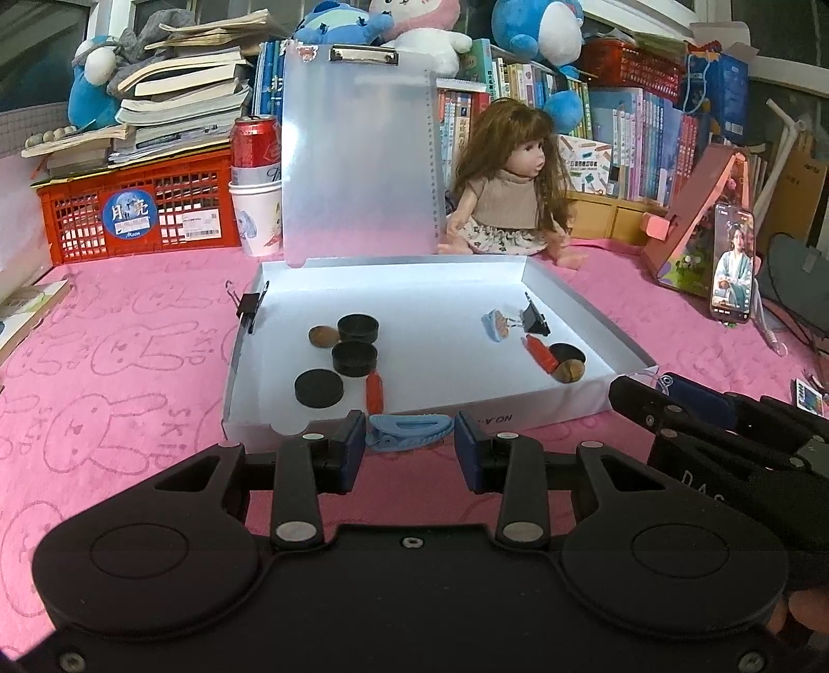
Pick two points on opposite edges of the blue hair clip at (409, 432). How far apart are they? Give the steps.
Actual span ≈ 1.5 cm
Edge pixels: (409, 415), (409, 449)
Span in the image = 449 - 415 = 34 px
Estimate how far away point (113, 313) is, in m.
0.327
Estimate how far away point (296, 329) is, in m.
0.321
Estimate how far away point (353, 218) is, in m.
0.490
